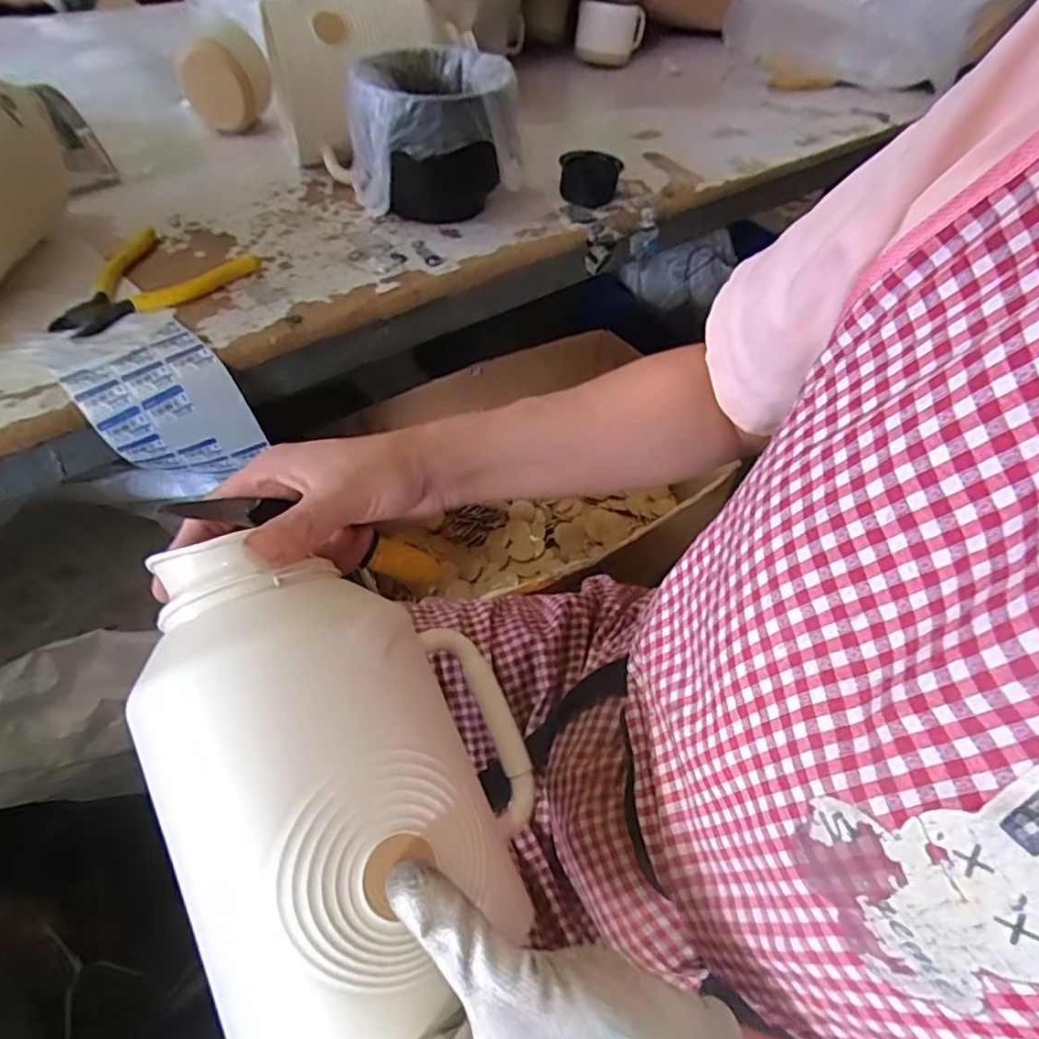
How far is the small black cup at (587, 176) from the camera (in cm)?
66.8
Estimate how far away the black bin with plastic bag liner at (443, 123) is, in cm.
60.5
